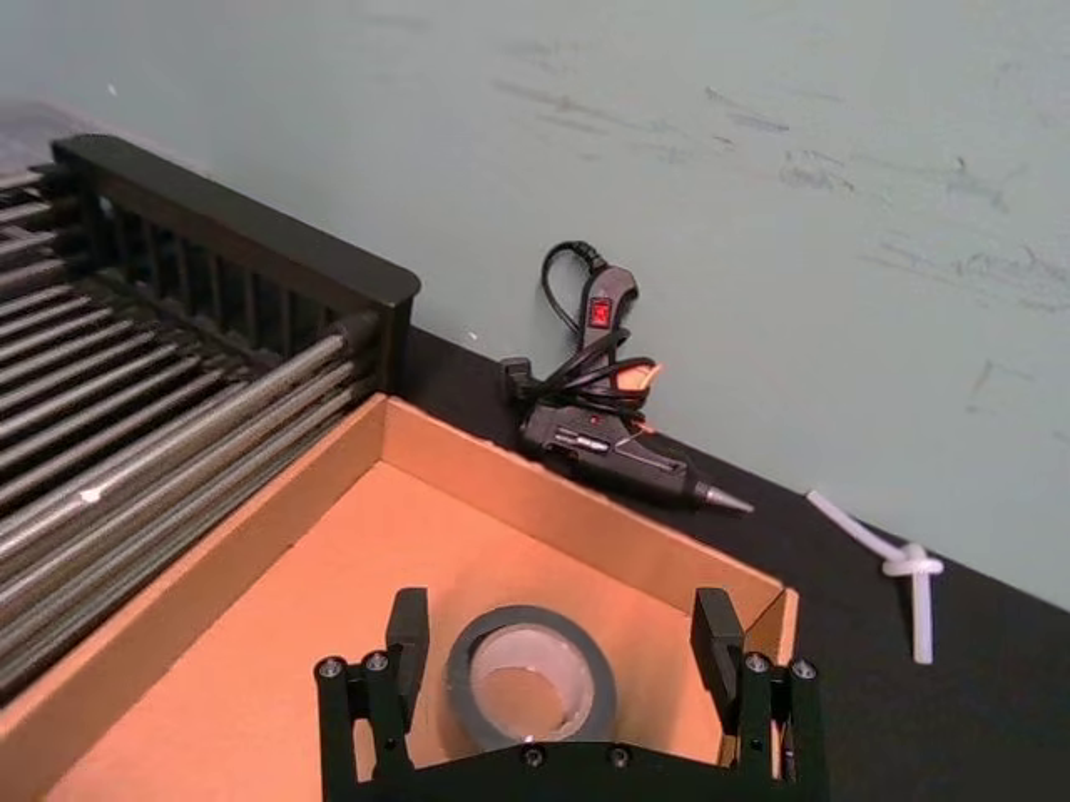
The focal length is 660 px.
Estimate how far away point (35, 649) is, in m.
0.194
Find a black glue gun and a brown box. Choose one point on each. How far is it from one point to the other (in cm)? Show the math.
Black glue gun: at (585, 426), depth ≈ 33.7 cm
Brown box: at (184, 700), depth ≈ 22.1 cm
Offset across the image ≈ 17.0 cm
Depth offset = 33.7 - 22.1 = 11.6 cm
Total distance = √(offset across the image² + depth offset²) = √(17.0² + 11.6²) = 20.6 cm
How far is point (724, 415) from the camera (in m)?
0.368
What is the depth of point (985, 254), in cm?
27.7
